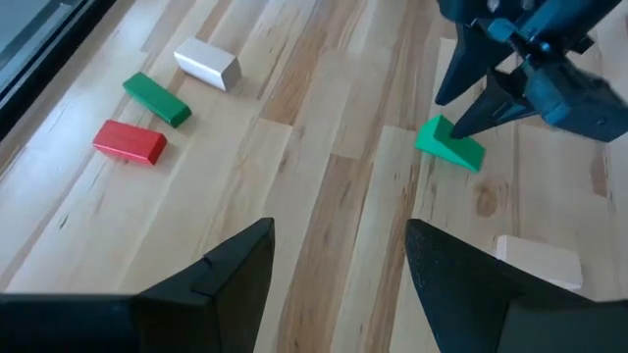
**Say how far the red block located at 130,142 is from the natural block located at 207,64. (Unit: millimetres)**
approximately 109 mm

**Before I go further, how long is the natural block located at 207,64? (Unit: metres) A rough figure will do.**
approximately 0.07 m

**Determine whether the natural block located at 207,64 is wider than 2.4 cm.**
yes

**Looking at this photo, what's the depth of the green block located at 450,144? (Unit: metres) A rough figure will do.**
approximately 0.30 m

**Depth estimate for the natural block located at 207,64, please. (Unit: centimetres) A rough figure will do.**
approximately 32 cm

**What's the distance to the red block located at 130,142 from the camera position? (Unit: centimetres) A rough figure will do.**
approximately 30 cm

